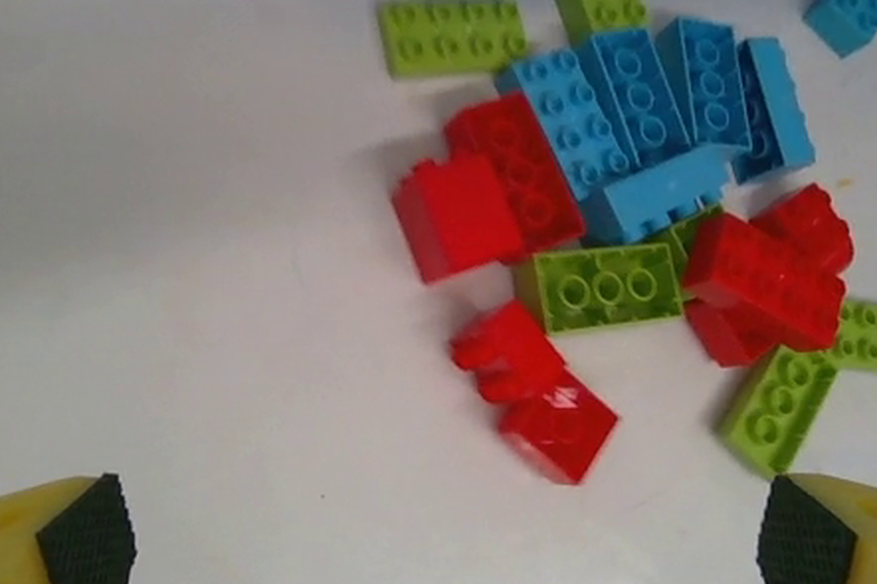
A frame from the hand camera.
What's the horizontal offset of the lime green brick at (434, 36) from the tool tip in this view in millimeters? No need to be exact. left by 1mm
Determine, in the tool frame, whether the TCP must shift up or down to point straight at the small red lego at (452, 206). down
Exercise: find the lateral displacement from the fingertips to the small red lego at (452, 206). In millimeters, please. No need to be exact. right by 6mm
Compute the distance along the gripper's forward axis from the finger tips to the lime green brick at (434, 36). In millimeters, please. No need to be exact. 259mm
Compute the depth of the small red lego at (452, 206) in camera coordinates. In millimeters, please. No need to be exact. 285mm
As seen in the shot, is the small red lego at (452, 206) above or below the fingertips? above
